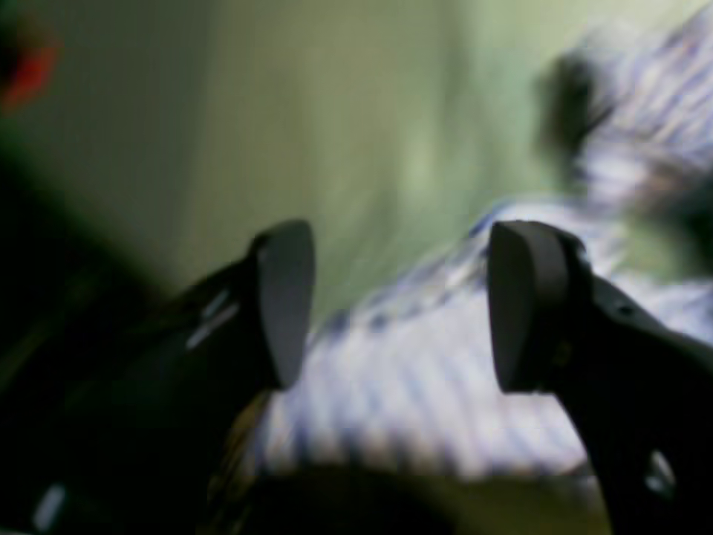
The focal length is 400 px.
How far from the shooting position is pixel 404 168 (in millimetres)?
264

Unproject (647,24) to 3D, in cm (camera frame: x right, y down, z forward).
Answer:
(28.1, -23.6, 35.8)

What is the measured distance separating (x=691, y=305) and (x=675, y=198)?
0.092 m

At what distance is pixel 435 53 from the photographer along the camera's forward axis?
0.300m

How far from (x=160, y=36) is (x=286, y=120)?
0.302 feet

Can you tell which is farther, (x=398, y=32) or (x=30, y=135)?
(x=398, y=32)

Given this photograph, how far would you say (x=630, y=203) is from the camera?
287 mm

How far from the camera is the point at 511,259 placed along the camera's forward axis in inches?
3.62

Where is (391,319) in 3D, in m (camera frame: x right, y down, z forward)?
(0.021, 0.030, 0.229)

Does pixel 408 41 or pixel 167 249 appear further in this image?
pixel 408 41

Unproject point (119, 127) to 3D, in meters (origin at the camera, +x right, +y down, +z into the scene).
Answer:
(-0.129, -0.077, 0.240)

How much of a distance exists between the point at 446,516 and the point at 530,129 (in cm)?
26.6

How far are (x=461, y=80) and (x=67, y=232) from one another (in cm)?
26.6

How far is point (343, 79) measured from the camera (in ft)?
0.910

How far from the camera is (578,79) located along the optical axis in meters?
0.319

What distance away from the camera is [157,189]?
9.11 inches

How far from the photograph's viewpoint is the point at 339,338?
22.2cm

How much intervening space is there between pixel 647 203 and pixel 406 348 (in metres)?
0.230

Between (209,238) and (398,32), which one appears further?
(398,32)

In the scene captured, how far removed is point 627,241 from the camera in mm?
275

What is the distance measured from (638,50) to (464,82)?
0.632 ft
